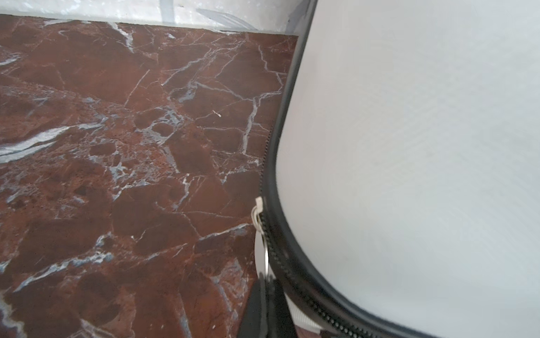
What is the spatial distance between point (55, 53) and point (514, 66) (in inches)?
14.71

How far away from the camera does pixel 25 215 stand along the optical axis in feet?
0.583

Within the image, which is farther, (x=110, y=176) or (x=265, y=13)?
(x=265, y=13)

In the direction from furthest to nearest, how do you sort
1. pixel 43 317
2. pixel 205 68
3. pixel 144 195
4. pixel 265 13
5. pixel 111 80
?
pixel 265 13 → pixel 205 68 → pixel 111 80 → pixel 144 195 → pixel 43 317

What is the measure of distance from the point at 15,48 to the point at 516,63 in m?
0.398

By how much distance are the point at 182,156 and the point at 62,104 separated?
0.129m

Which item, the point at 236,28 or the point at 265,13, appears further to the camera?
the point at 265,13

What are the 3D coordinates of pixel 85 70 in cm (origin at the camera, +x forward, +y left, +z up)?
(25.6, 20.5, 10.3)

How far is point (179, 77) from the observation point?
0.282 meters

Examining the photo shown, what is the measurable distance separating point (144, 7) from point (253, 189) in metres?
0.309

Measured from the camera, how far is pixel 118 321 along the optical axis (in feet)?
0.527

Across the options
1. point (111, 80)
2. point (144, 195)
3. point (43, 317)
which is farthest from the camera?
point (111, 80)

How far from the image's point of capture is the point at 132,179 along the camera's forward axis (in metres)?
0.209

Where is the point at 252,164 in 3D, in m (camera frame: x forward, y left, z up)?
(0.244, 0.018, 0.004)

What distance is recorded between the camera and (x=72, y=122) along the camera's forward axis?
0.222 metres

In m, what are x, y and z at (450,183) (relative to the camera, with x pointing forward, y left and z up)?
(0.054, -0.041, -0.003)

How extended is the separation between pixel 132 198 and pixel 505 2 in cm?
23.2

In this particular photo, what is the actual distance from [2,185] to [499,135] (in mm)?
290

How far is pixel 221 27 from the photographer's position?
0.355 metres

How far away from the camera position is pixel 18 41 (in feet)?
0.837

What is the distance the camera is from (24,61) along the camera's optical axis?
245 mm

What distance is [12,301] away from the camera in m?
0.154

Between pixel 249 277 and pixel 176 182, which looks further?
pixel 176 182
